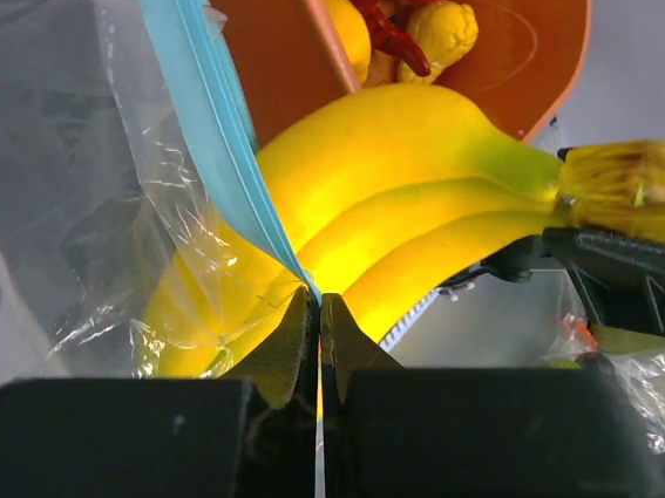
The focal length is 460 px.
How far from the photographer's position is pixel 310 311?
125mm

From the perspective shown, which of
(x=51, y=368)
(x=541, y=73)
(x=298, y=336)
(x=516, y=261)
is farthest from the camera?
(x=516, y=261)

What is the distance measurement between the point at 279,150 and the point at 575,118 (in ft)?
2.17

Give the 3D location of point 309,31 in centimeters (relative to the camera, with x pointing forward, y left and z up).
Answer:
(21.5, 1.1, 10.3)

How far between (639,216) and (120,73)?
269mm

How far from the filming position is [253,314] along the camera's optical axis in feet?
0.54

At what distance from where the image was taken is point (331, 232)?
0.563 feet

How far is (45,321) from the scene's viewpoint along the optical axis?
0.956 ft

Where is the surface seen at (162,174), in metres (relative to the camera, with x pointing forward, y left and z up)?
(0.270, 0.101, 0.044)

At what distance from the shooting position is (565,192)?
14.8 centimetres

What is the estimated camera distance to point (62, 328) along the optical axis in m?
0.30

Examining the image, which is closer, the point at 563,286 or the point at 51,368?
the point at 51,368

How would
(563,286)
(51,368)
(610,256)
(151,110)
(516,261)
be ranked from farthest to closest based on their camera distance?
(563,286)
(516,261)
(51,368)
(151,110)
(610,256)

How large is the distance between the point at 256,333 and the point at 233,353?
0.01 m

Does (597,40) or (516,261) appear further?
(597,40)

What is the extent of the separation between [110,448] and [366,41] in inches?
12.68

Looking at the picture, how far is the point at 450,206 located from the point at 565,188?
0.04 metres

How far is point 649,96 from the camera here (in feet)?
1.95

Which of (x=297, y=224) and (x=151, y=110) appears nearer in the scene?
(x=297, y=224)

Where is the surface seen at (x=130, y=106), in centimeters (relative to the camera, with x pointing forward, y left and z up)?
(27.0, 12.0, 8.5)

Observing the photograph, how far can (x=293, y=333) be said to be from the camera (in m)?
0.11

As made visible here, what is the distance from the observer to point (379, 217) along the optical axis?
6.83 inches

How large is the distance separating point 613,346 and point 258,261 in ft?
2.80
